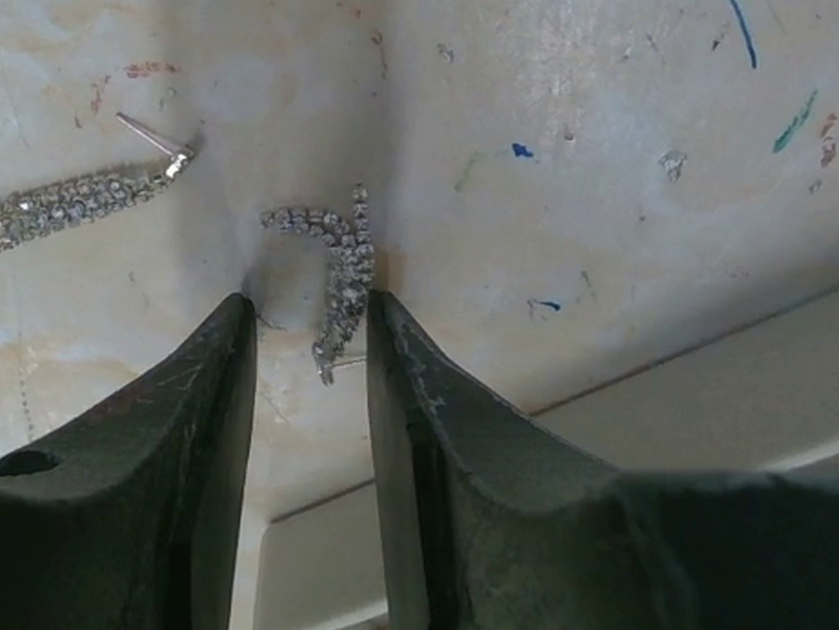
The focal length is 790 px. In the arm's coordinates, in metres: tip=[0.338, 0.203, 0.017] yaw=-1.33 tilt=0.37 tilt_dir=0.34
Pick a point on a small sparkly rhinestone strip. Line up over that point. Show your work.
Small sparkly rhinestone strip: at (295, 221)
Going straight down, the gripper lands at: (311, 304)
Gap right in the image ≈ -0.003 m
Gap up in the image ≈ 0.018 m
Image right, in the arm's axes = (cos(yaw), sin(yaw)) = (cos(-1.33), sin(-1.33)) = (0.238, -0.971)
Image up, in the arm's axes = (-sin(yaw), cos(yaw)) = (0.971, 0.238)
Move = gap right * image right + gap up * image up = -0.003 * (0.238, -0.971) + 0.018 * (0.971, 0.238) = (0.017, 0.007) m
Target = tip + move = (0.338, 0.203) + (0.017, 0.007) = (0.355, 0.210) m
Distance to move = sqrt(0.017^2 + 0.007^2) = 0.018 m
Lined up already (within 0.02 m)? 0.018 < 0.02, so yes
